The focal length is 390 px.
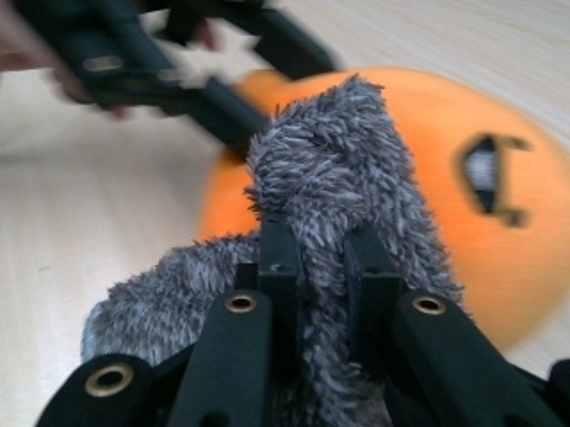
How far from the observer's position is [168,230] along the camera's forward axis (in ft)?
0.725

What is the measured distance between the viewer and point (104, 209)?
0.765 ft

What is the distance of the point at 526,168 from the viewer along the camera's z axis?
0.098 metres

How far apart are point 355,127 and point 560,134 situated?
0.258 m

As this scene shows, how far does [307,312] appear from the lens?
80 mm

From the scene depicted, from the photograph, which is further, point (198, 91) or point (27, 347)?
point (27, 347)

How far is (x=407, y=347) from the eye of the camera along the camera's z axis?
2.44 inches

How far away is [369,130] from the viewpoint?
8.9 cm

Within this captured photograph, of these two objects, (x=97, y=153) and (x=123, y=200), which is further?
(x=97, y=153)

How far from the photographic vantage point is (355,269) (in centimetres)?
7.4

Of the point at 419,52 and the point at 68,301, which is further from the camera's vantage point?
the point at 419,52

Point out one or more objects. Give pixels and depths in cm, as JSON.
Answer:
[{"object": "ball", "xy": [512, 223], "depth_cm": 10.7}, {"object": "grey cloth", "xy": [333, 178], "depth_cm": 8.9}]

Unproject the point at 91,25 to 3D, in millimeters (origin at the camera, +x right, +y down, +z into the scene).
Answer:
(-64, -62, 126)

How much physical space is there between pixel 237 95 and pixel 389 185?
59mm

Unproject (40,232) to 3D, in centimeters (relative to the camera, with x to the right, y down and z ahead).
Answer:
(-14.3, 1.1, 22.1)

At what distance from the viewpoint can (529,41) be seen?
0.370 m

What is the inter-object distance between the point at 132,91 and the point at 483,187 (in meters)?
0.109
